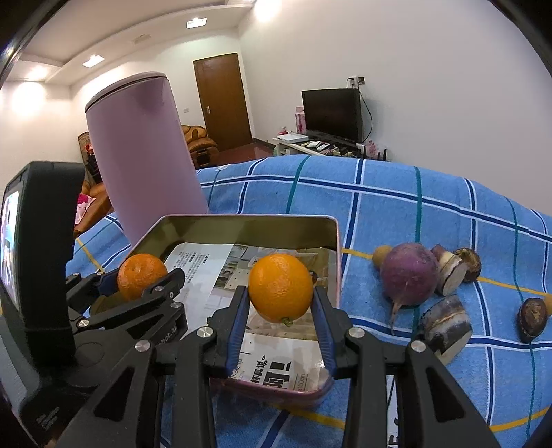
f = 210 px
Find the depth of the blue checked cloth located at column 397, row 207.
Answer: Somewhere near 21.5 cm.
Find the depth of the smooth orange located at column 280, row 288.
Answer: Somewhere near 10.4 cm.
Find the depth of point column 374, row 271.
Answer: Somewhere near 19.0 cm.
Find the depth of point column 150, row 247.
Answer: Somewhere near 21.2 cm.
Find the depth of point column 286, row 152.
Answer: Somewhere near 217.7 cm.
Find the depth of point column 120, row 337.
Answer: Somewhere near 6.9 cm.
